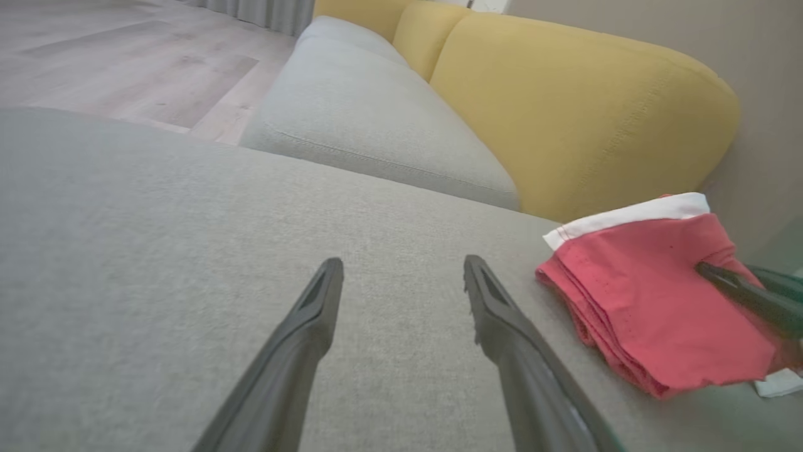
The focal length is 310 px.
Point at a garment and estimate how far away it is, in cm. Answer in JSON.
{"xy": [652, 301], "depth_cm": 23.9}
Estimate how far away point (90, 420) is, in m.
0.115
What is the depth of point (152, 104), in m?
1.067
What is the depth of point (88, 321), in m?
0.141
